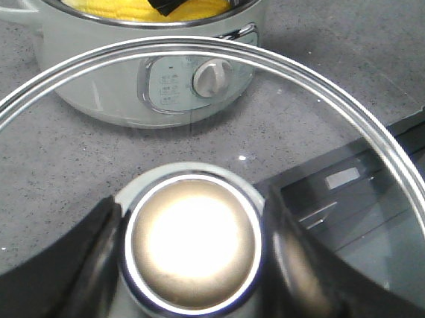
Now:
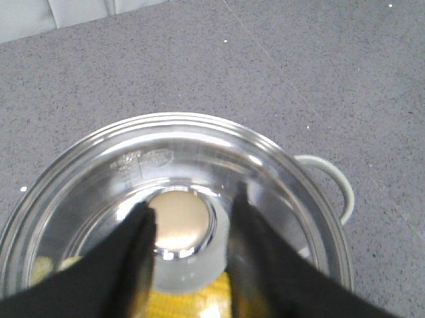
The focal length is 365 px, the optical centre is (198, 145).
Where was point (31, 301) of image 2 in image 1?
on the gripper
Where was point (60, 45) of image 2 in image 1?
out of view
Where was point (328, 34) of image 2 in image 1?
out of view
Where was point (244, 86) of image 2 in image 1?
out of view
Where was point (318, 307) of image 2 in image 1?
on the gripper
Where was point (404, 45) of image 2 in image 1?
out of view
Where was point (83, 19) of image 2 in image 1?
out of view
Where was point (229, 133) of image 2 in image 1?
out of view
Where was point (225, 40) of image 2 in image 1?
out of view
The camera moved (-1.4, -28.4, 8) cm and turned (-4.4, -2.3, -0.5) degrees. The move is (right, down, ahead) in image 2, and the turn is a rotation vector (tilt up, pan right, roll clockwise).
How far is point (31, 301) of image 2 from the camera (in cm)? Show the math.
Match in image 1: it moves with the camera, so can't triangulate
Depth by eye: about 6.5 cm
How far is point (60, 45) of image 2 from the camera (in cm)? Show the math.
Match in image 1: out of view, so can't triangulate
Depth by eye: about 57.1 cm
